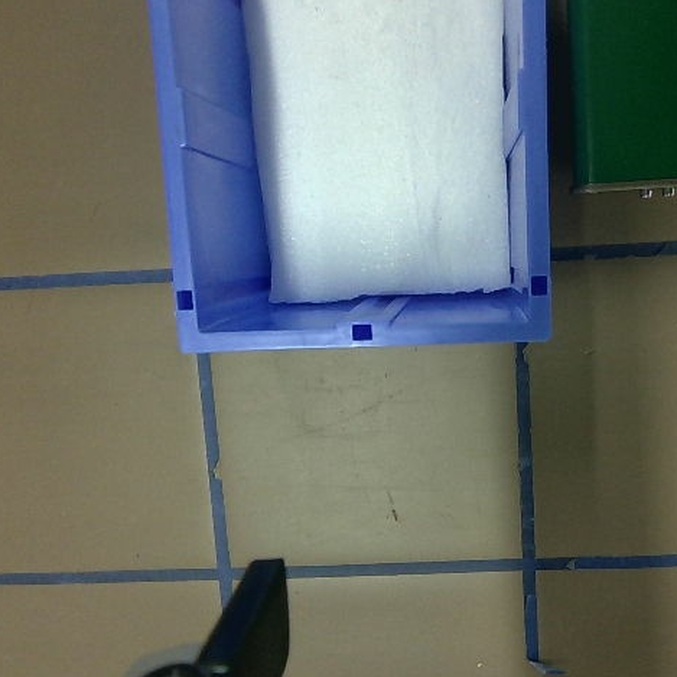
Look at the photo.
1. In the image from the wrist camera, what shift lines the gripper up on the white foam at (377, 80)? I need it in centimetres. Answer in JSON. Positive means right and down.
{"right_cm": -5.2, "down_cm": -19.2}
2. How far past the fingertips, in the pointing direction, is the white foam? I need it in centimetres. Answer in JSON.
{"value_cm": 30.3}
